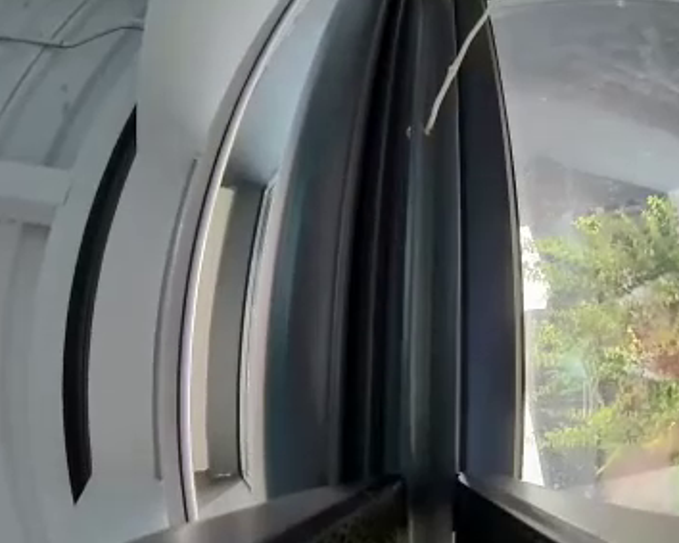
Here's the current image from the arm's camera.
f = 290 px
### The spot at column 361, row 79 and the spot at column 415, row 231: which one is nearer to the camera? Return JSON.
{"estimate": "spot at column 415, row 231"}

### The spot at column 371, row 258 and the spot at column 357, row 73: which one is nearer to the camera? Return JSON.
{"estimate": "spot at column 371, row 258"}

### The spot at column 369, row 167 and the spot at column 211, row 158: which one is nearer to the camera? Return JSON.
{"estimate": "spot at column 369, row 167"}

